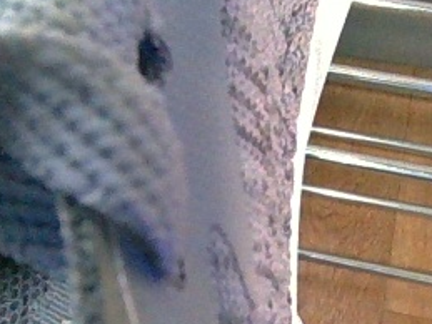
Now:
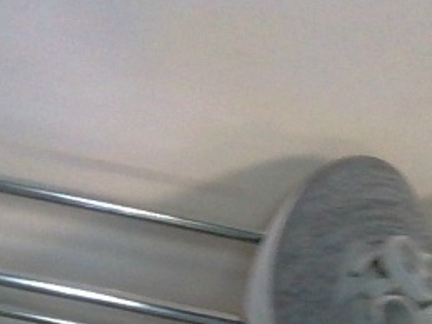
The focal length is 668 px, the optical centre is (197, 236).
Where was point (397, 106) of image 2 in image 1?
out of view
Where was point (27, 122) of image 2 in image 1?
out of view
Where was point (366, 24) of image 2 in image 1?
out of view
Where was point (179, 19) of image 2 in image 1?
out of view
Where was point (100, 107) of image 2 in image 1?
out of view
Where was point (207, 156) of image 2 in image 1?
out of view
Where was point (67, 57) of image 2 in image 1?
out of view
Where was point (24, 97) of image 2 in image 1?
out of view
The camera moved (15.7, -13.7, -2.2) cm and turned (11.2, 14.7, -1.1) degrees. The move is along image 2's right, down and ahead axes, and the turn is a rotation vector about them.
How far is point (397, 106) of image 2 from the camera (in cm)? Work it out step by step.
Same point in image 1: out of view, so can't triangulate
Depth ~ 32.3 cm
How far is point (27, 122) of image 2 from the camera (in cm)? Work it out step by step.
Same point in image 1: out of view, so can't triangulate
Depth ~ 36.2 cm
